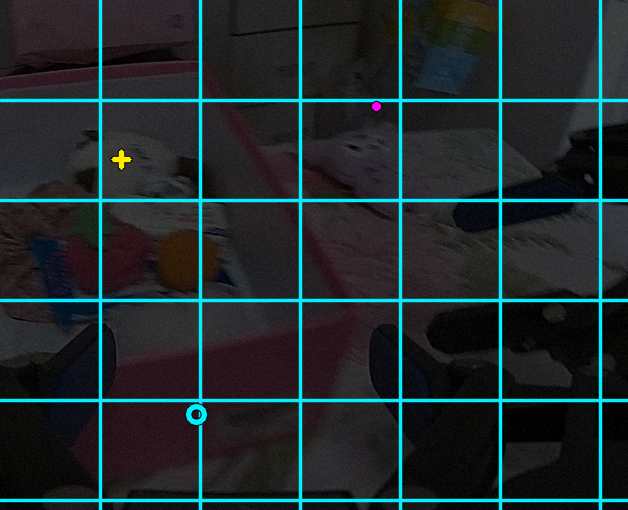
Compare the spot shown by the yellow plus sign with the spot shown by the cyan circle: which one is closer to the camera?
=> the spot shown by the cyan circle
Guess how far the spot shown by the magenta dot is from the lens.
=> 54.2 inches
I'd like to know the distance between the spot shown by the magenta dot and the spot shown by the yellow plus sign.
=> 41.7 inches
